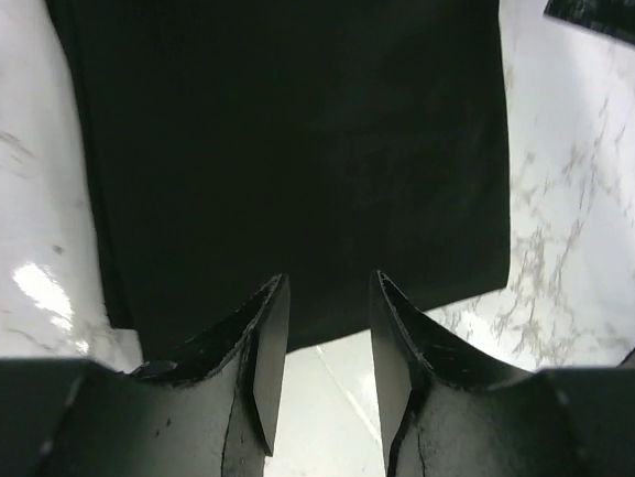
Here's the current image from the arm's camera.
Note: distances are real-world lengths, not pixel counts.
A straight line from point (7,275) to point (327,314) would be 16 cm long.
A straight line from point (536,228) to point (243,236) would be 23 cm long.
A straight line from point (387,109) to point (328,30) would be 5 cm long.
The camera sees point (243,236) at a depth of 23 cm.
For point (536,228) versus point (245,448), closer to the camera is point (245,448).
